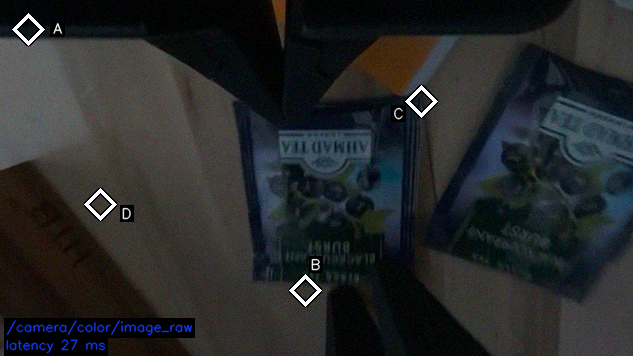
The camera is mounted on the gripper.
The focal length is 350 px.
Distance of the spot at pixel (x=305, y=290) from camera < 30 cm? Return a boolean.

true

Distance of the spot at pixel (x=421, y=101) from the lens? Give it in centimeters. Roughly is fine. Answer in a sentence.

I'd estimate 12 cm.

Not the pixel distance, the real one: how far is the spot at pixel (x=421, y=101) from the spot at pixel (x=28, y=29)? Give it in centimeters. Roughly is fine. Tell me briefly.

Best guess: 11 cm.

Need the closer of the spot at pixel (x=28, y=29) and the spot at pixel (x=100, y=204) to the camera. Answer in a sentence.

The spot at pixel (x=28, y=29) is the nearer one.

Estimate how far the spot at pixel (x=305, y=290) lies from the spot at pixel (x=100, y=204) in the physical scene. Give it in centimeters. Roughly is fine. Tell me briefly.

Somewhere around 10 cm.

